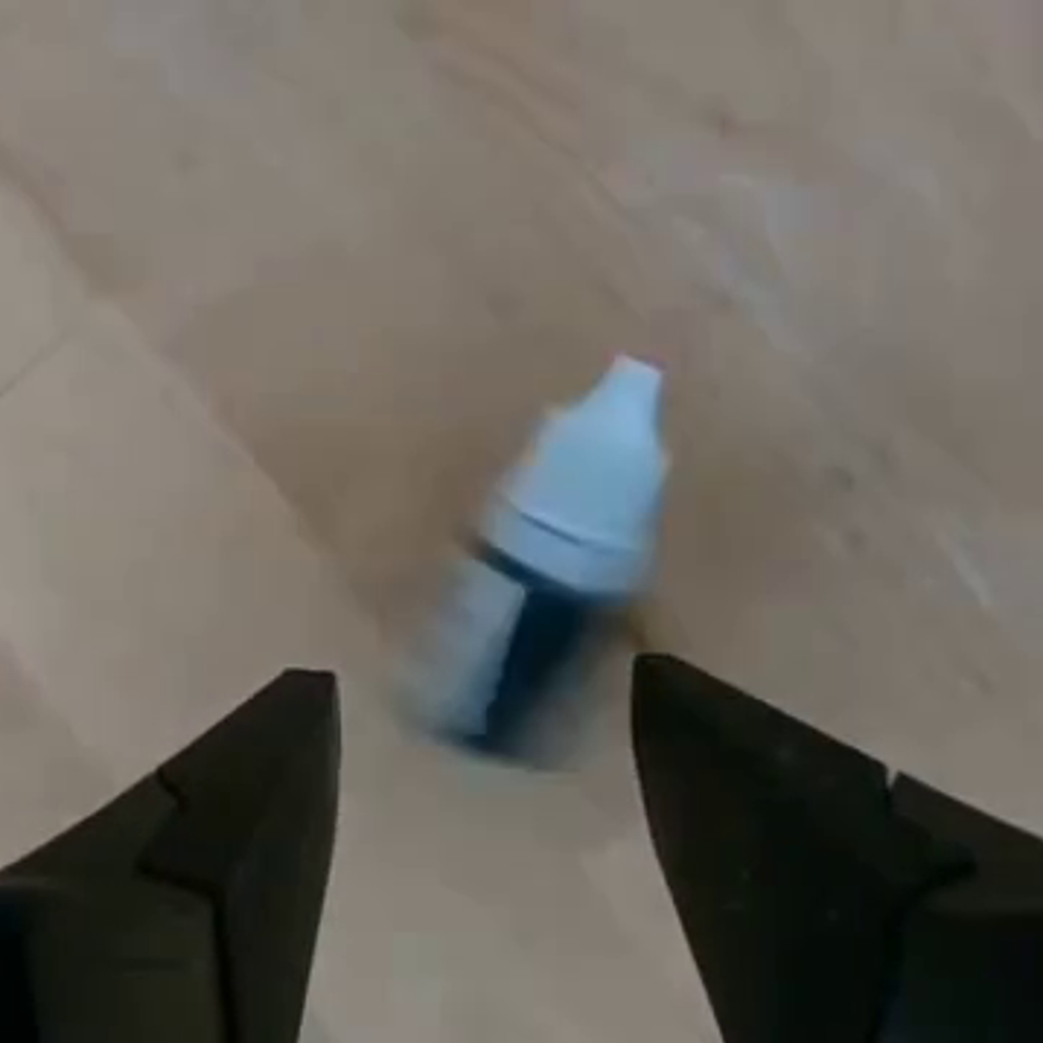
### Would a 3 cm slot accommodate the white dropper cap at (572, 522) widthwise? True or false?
True

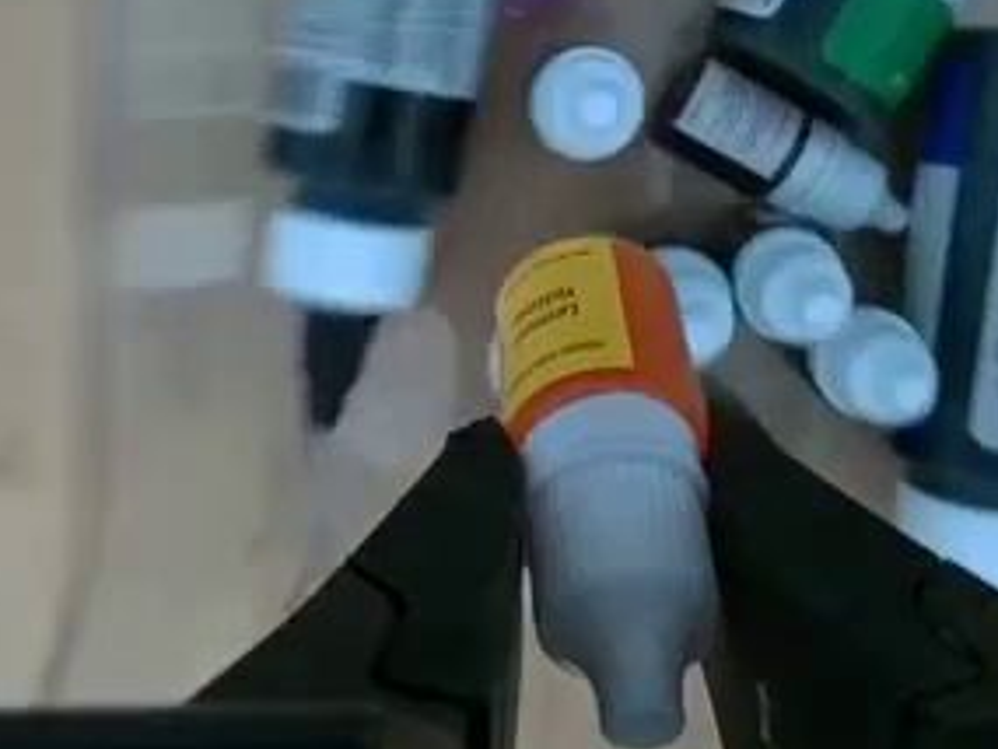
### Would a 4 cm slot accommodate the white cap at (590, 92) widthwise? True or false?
True

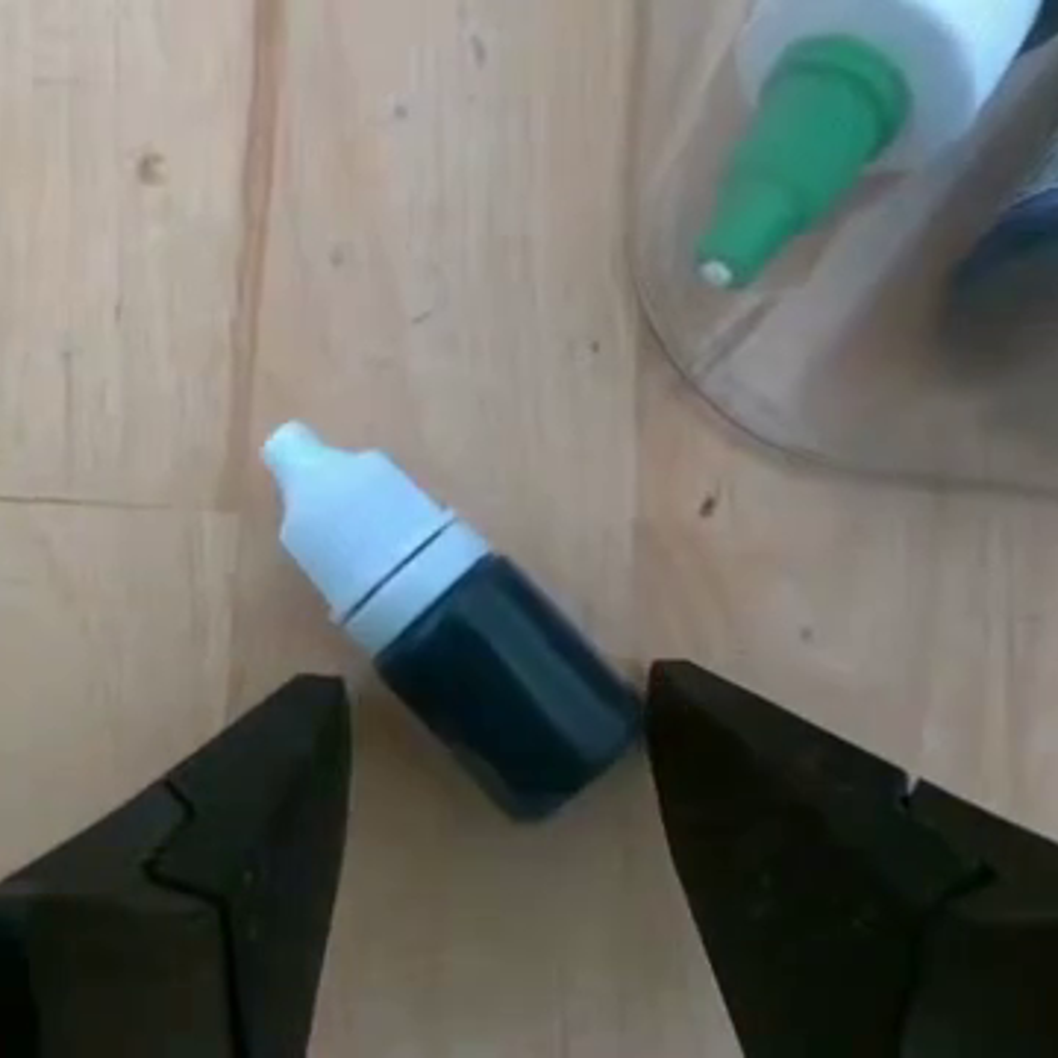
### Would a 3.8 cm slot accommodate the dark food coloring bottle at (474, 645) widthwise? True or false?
True

